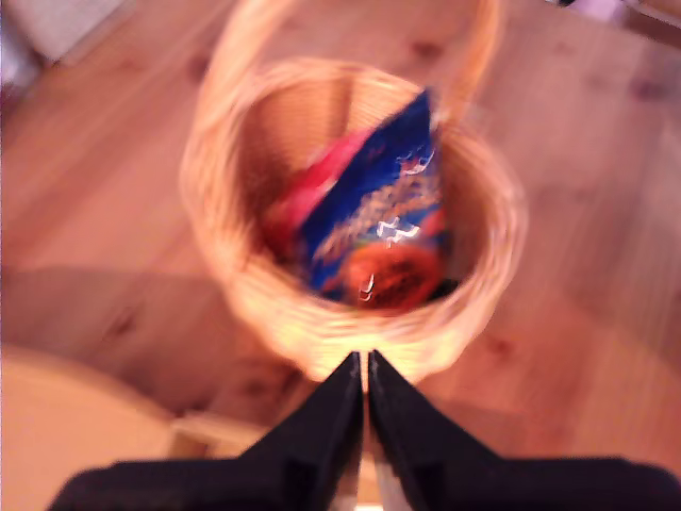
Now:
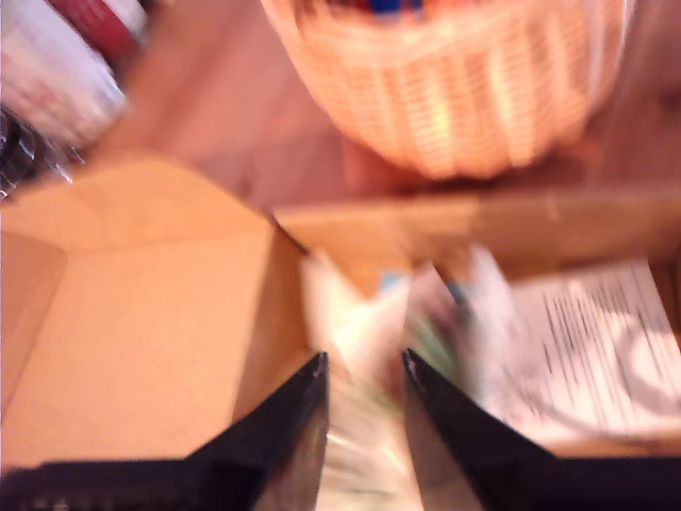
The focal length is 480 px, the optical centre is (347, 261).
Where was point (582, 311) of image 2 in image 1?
out of view
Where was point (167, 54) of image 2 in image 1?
[56, 124]
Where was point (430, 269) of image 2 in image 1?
hidden
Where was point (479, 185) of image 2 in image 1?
hidden
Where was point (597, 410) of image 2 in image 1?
out of view
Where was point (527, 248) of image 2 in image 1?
hidden
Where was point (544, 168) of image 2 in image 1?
hidden
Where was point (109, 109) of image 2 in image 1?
out of view
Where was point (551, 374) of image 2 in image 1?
out of view
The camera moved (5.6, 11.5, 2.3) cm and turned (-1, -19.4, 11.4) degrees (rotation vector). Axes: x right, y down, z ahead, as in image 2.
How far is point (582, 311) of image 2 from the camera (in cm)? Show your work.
Match in image 1: out of view, so can't triangulate
Estimated depth: about 25.6 cm
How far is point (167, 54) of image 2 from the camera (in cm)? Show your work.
Match in image 1: (56, 124)
Lens distortion: small
Without the rotation = (56, 124) rotated by (1, 19.4, -11.4) degrees = (227, 171)
Shift in y = 171 - 54 = 117 px
Pixels from centre = 171 - 261 = -90 px
Depth = (focal length * move down - pixels from centre * move ahead) / shift = (480 * 11.5 - (-90) * 2.3) / 117 = (5520 - (-207)) / 117 = 5727 / 117 = 48.9 cm
